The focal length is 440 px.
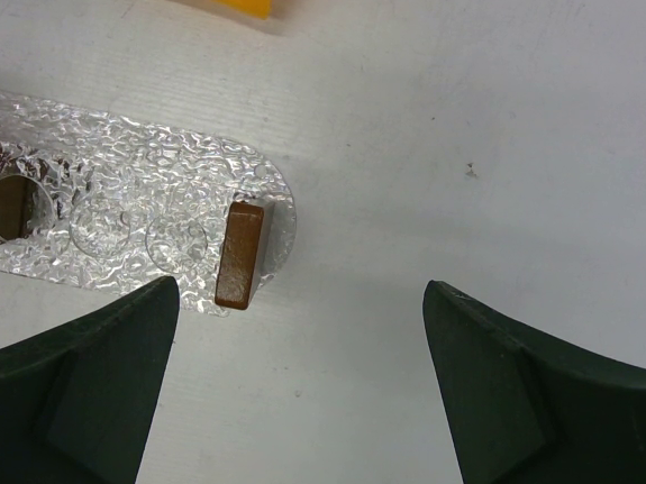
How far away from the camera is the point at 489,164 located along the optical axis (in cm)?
31.7

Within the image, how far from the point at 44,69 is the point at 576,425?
362mm

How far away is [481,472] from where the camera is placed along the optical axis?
102 millimetres

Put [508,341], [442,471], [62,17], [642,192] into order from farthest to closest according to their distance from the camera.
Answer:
[442,471] > [642,192] > [62,17] > [508,341]

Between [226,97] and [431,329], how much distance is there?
23.3cm

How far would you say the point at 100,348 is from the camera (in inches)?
3.62

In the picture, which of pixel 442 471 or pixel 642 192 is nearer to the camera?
pixel 642 192

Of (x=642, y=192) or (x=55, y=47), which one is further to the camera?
(x=642, y=192)

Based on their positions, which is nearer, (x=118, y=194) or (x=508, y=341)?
(x=508, y=341)

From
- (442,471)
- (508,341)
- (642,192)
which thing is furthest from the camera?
(442,471)

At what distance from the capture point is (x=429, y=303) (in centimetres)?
14.3

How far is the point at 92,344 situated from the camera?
8.9 cm

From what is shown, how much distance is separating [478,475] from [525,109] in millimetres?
276

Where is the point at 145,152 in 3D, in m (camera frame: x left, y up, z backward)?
(0.126, 0.064, -0.308)

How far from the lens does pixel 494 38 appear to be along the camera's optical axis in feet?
1.001

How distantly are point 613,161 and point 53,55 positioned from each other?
40.4 cm

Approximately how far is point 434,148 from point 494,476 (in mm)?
251

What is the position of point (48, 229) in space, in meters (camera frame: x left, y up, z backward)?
(0.199, 0.009, -0.312)

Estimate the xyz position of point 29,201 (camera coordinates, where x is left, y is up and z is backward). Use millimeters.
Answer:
(207, 29, -302)

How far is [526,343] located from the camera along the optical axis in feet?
0.301

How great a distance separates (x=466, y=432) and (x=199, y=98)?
0.273 meters

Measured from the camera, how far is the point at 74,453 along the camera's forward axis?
8.2 centimetres

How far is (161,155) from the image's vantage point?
0.308m
